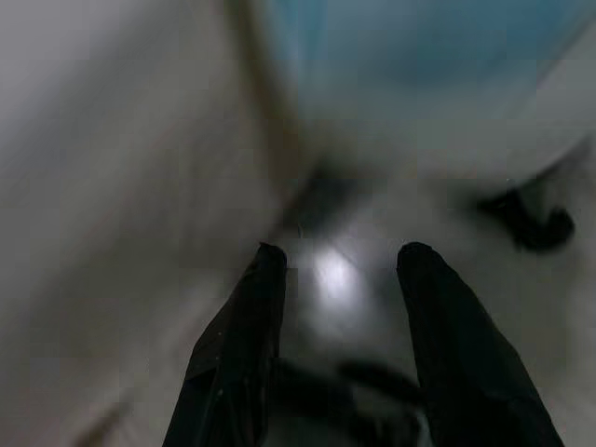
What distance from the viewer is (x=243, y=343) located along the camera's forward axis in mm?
69

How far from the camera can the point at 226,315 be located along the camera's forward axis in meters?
0.076

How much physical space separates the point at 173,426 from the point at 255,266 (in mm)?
41

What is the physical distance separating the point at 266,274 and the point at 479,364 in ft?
0.154

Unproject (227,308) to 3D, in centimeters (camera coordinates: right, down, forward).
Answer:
(-1.6, 1.8, 7.8)

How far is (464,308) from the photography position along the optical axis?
0.246 ft

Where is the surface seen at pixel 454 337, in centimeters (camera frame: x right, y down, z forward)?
(2.8, 2.1, 7.0)

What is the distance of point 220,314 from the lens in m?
0.078

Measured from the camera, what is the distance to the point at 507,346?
0.068 meters

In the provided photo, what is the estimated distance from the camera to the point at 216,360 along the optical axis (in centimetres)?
6.6

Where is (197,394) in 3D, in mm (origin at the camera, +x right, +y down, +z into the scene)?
(-18, 28, 62)

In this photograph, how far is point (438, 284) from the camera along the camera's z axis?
0.083 metres

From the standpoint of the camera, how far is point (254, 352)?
6.7 cm

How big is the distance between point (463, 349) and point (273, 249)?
5.4cm

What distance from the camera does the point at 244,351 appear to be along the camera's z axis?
67 millimetres
